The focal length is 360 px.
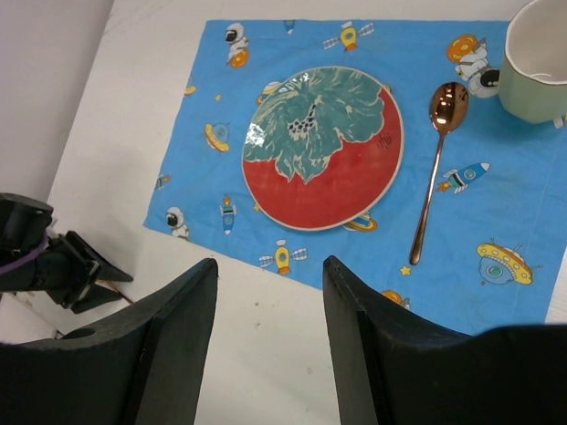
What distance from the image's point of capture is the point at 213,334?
1.672ft

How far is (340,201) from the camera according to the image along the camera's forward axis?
0.441m

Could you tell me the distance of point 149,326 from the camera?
0.256ft

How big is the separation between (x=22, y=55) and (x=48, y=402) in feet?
2.659

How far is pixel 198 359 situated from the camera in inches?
4.43

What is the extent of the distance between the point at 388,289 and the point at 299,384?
16.3 centimetres

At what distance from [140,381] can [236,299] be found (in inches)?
17.48

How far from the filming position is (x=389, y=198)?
16.86 inches

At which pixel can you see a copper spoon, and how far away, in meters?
[437, 150], 0.412 meters

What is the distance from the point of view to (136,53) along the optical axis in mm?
678

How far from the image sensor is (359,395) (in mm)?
77

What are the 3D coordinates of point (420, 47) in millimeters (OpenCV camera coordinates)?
(167, -201, 440)

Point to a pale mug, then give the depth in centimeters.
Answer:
(541, 60), 34.7 centimeters

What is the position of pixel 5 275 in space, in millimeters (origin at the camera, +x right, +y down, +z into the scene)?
(-337, 77, 429)

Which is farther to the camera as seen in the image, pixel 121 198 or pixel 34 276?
pixel 121 198

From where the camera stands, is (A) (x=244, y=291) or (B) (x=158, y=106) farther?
(B) (x=158, y=106)

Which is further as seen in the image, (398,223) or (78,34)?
(78,34)

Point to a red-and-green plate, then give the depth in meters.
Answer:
(321, 146), 0.471 meters

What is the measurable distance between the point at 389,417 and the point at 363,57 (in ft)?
1.571

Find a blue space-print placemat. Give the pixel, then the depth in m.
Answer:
(498, 214), 0.376 m

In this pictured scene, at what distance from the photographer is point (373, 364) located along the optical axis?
0.217ft
